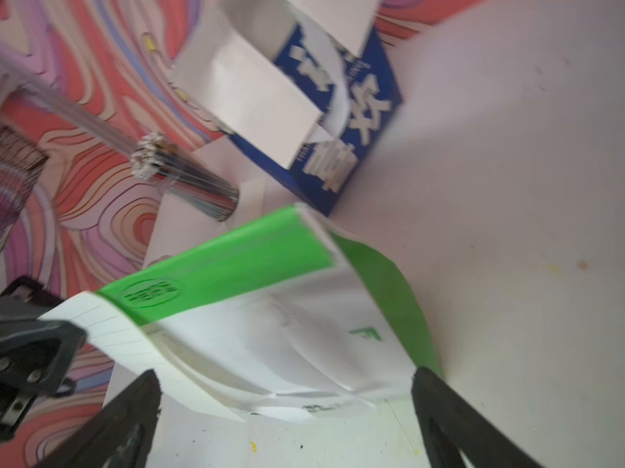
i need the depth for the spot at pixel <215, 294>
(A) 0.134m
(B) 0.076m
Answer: A
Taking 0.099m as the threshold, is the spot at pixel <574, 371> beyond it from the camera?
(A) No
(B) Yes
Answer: B
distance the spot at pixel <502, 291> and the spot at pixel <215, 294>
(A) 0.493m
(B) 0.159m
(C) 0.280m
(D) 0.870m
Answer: C
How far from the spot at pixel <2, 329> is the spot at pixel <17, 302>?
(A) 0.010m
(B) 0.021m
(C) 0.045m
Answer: B
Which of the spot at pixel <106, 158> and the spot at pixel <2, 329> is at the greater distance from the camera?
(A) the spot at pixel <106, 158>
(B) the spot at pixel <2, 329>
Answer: A
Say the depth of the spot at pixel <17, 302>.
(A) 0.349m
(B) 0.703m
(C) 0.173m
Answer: C
